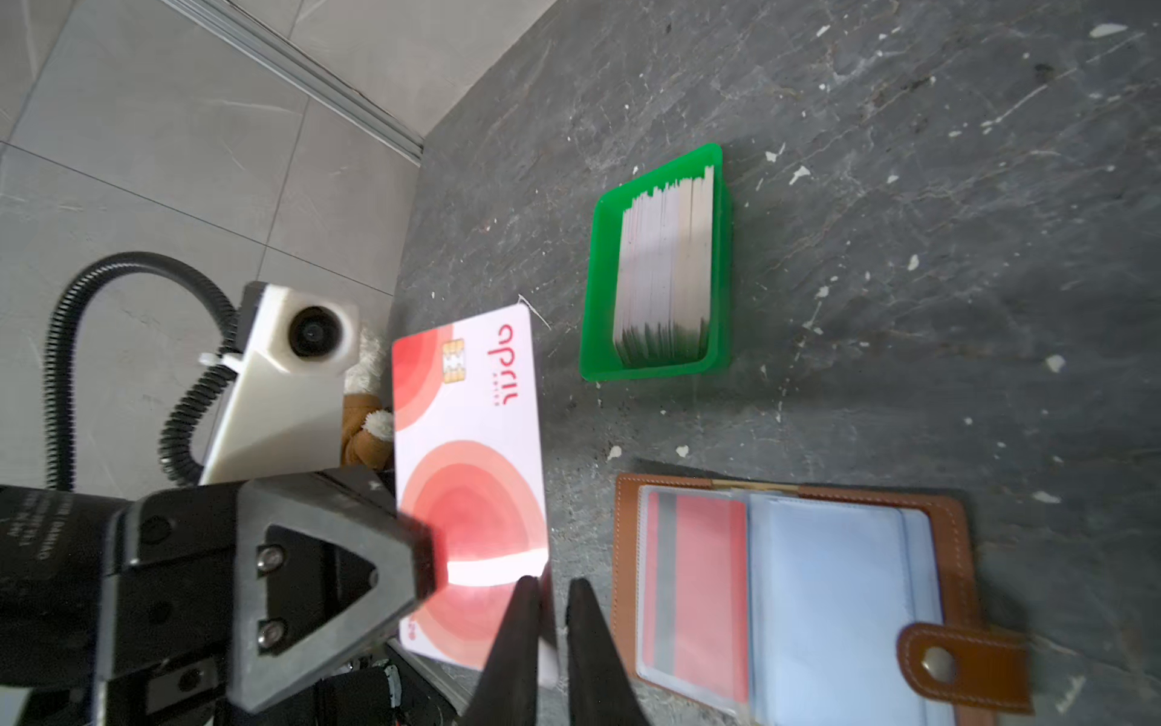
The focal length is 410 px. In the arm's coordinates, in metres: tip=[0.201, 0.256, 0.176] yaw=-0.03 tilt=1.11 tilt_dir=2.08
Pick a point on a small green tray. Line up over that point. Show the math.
Small green tray: at (602, 366)
Going straight down, the gripper lands at: (782, 571)
Offset right in the picture ~ -0.082 m
Offset up in the picture ~ 0.117 m
Picture right, in the arm's axes = (cos(yaw), sin(yaw)) = (cos(-0.03), sin(-0.03)) = (1.000, -0.030)
Picture up, in the arm's axes = (-sin(yaw), cos(yaw)) = (0.030, 1.000)
Move = offset right * picture right + offset up * picture up = -0.082 * (1.000, -0.030) + 0.117 * (0.030, 1.000) = (-0.078, 0.119) m
Target = tip + move = (0.201, 0.256) + (-0.078, 0.119) = (0.123, 0.375) m
Distance to move = sqrt((-0.078)**2 + 0.119**2) = 0.142 m
Lined up before moving (within 0.02 m)? 0.142 >= 0.02, so no
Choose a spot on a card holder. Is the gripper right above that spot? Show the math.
Card holder: at (985, 689)
Going straight down, the gripper lands at: (782, 571)
Offset right in the picture ~ 0.060 m
Offset up in the picture ~ -0.030 m
Picture right, in the arm's axes = (cos(yaw), sin(yaw)) = (cos(-0.03), sin(-0.03)) = (1.000, -0.030)
Picture up, in the arm's axes = (-sin(yaw), cos(yaw)) = (0.030, 1.000)
Move = offset right * picture right + offset up * picture up = 0.060 * (1.000, -0.030) + (-0.030) * (0.030, 1.000) = (0.059, -0.032) m
Target = tip + move = (0.201, 0.256) + (0.059, -0.032) = (0.260, 0.224) m
Distance to move = sqrt(0.059**2 + (-0.032)**2) = 0.067 m
Lined up (within 0.02 m)? 0.067 >= 0.02, so no
